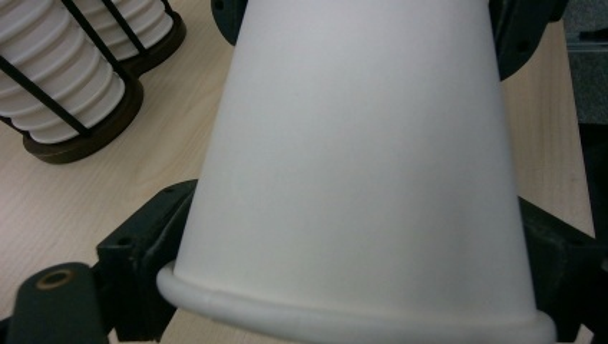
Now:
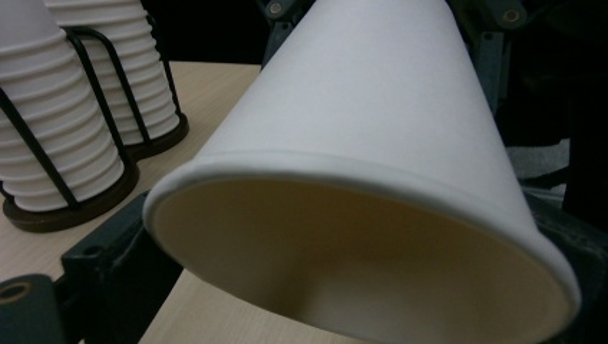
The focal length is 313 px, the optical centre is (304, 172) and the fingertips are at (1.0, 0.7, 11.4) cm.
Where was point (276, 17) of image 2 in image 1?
out of view
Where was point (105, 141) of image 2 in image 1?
[93, 57]
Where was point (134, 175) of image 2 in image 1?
[137, 92]
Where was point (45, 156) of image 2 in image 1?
[33, 85]
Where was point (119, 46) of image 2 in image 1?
out of view
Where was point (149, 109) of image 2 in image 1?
[133, 13]
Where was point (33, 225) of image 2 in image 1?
[55, 157]
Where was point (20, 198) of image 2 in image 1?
[33, 132]
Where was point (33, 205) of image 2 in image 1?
[48, 137]
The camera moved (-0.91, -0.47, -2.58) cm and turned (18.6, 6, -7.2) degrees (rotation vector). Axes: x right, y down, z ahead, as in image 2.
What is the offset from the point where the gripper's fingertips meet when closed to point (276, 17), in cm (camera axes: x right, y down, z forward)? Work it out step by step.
In image 1: out of view, so can't triangulate
Estimated depth: about 11.6 cm
Right of the camera = (x - centre x) * depth / focal length = (276 - 304) * 11.6 / 313 = -1.0 cm
Down from the camera = (y - centre y) * depth / focal length = (17 - 172) * 11.6 / 313 = -5.7 cm
Offset = (right, down, depth) - fingertips = (-1.0, -5.7, 11.6) - (1.0, 0.7, 11.4) = (-2.0, -6.4, 0.2) cm
Between the fingers? no
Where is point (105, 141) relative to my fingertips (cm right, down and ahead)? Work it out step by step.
In image 1: (93, 57)
Lens distortion: small
Corrected for the turn = (93, 57) rotated by (-18.6, -6, 7.2) degrees = (71, 132)
Parallax in x = 71 - 105 = -34 px
Pixels from centre = 71 - 304 = -233 px
Depth = (focal length * move right - pixels from centre * move ahead) / parallax = (313 * (-0.91) - (-233) * (-2.58)) / (-34) = (-284.83 - 601.14) / (-34) = -885.97 / (-34) = 26.1 cm
Right of the camera: about -16.8 cm
Down from the camera: about -2.6 cm
Offset = (right, down, depth) - fingertips = (-16.8, -2.6, 26.1) - (1.0, 0.7, 11.4) = (-17.8, -3.3, 14.7) cm
Between the fingers? no
